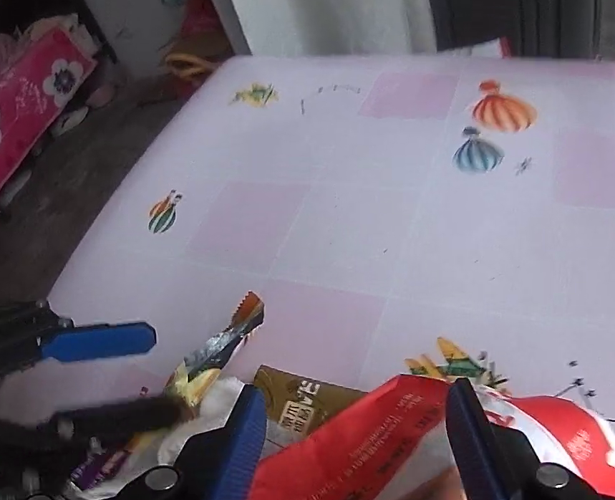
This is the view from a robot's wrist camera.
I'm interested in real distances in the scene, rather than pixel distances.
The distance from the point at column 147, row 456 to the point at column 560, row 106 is 44 cm.
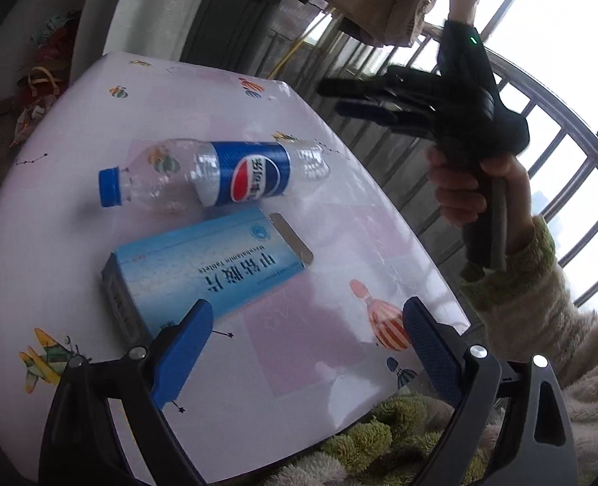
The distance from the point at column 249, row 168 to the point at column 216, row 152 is 3 cm.
